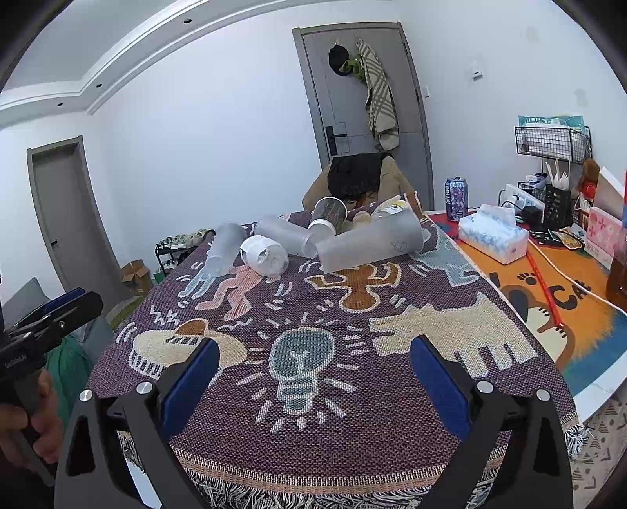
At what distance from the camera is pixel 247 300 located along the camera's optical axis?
1.325 feet

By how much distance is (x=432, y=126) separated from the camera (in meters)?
1.437

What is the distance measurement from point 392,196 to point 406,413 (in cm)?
91.9

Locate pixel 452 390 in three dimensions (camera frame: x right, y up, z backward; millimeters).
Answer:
(51, -45, -69)

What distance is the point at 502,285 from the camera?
0.991 ft

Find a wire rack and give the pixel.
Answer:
(553, 141)

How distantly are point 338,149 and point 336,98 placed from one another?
42.6cm

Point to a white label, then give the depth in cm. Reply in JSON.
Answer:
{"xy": [265, 255], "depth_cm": 43.7}

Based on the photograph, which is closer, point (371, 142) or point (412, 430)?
point (412, 430)

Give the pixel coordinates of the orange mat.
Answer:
(568,298)

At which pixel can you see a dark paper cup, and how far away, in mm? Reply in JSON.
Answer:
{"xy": [329, 217], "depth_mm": 548}

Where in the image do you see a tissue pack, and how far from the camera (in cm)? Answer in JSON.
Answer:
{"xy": [494, 239], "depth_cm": 35.2}

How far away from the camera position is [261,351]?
0.953ft

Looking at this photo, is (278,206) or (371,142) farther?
(278,206)

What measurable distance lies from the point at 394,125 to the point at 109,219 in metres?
3.079

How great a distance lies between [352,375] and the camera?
0.770 ft

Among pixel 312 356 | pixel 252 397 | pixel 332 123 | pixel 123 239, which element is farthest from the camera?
pixel 123 239

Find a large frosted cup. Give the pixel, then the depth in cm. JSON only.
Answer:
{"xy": [368, 243], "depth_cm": 41.5}

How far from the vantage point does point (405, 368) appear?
0.740 ft

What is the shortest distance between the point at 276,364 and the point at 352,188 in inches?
39.41

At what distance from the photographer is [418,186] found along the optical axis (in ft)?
5.836

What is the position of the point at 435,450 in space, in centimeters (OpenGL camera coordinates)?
(10.2, -15.1, -13.8)

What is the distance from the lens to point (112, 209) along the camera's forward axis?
198.1 centimetres
